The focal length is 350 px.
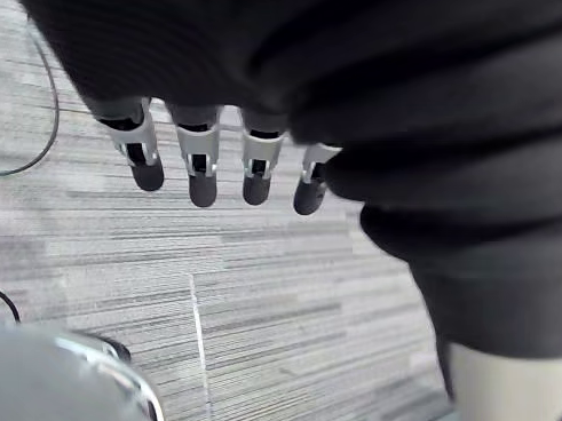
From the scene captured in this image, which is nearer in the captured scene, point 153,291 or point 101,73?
point 101,73

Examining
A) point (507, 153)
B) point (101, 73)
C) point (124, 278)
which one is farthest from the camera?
point (124, 278)

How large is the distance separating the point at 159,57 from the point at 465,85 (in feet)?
0.17

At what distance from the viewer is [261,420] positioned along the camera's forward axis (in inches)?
25.58

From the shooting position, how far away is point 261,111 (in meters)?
0.07

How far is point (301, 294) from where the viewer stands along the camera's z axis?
0.76m

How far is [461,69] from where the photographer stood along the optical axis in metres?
0.05

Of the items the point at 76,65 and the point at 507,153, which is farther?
the point at 76,65

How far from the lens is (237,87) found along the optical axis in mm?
68

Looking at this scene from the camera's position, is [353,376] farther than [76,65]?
Yes

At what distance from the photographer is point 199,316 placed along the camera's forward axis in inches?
24.61

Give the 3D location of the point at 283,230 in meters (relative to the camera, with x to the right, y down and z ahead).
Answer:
(0.002, 0.046, 0.768)

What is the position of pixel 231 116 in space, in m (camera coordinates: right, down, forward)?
(-0.109, -0.202, 0.755)

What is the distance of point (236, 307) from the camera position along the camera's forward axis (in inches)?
26.37

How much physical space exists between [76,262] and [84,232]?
49 millimetres

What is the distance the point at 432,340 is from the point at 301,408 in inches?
18.44

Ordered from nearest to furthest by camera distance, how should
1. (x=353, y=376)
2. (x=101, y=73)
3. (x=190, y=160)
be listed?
(x=101, y=73) → (x=190, y=160) → (x=353, y=376)

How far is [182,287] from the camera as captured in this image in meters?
0.62

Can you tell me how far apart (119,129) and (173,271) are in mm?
539

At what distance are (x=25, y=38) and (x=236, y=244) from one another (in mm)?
492

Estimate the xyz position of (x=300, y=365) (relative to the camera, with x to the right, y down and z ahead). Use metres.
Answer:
(0.040, 0.335, 0.721)

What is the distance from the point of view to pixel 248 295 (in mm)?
689

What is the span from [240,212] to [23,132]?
38.7 centimetres
